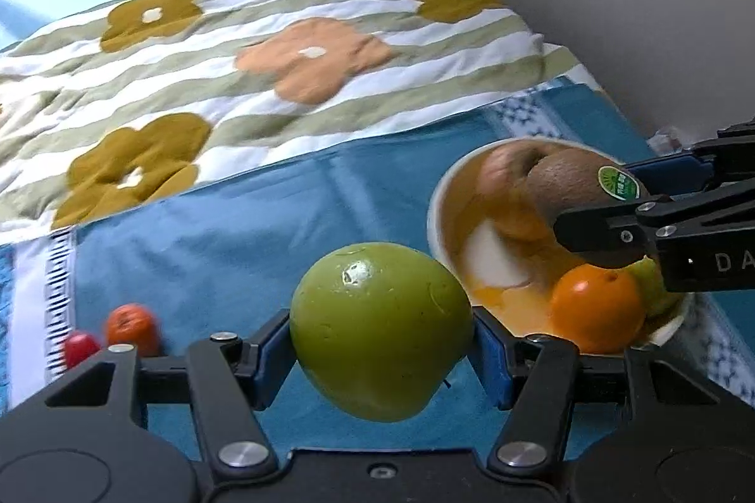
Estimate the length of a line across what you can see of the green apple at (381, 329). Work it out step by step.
Real span ≈ 4.7 cm
Edges: (306, 272), (444, 378)
Span in the image = √((444 - 306)² + (378 - 272)²) = 174 px
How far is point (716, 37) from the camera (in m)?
0.694
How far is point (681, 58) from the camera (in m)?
0.793
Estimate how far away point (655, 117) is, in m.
0.916
